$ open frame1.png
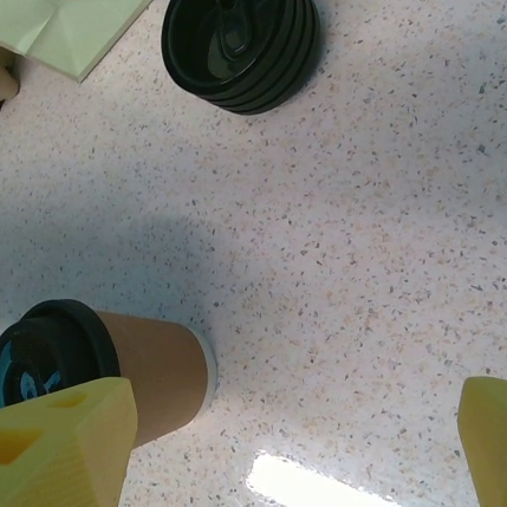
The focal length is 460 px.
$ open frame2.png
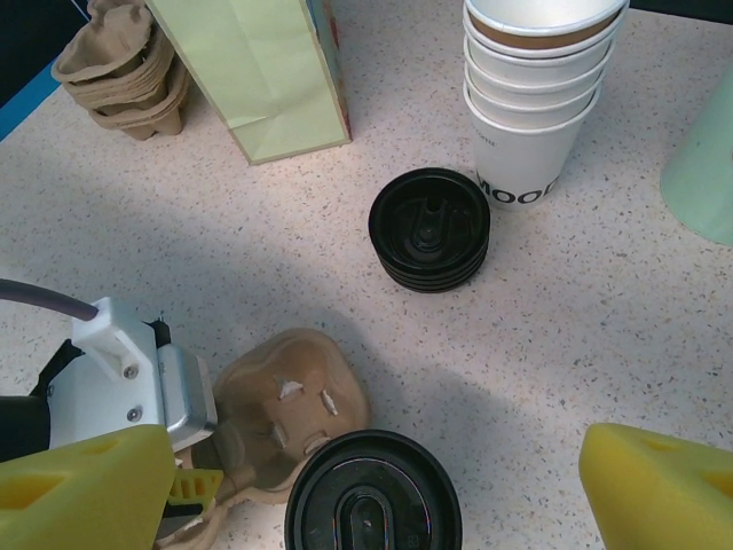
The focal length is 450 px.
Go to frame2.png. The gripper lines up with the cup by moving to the right.
